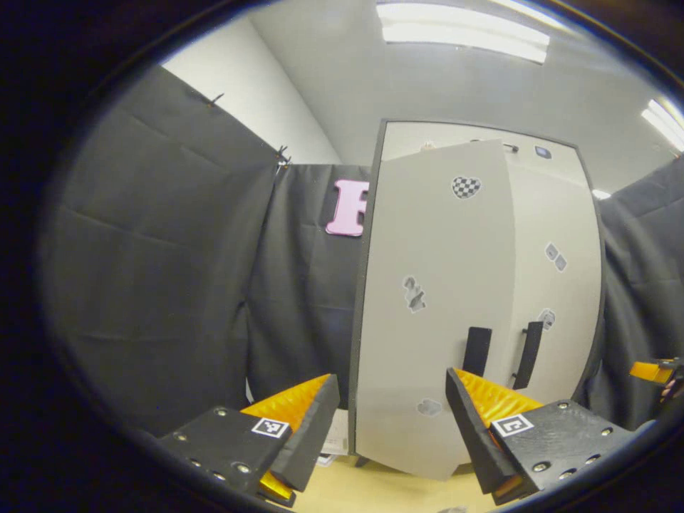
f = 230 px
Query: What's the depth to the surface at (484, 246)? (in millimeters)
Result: That's 282 mm.
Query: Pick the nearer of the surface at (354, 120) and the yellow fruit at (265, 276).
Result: I don't see any yellow fruit in this image.
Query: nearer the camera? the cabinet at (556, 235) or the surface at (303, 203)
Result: The cabinet at (556, 235) is closer to the camera.
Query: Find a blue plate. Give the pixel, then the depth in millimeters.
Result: No blue plate in view, so I can't say.
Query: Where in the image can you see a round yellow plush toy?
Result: I can't find the round yellow plush toy in this picture.
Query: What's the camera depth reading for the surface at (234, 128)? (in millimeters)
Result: Its depth is about 879 mm.
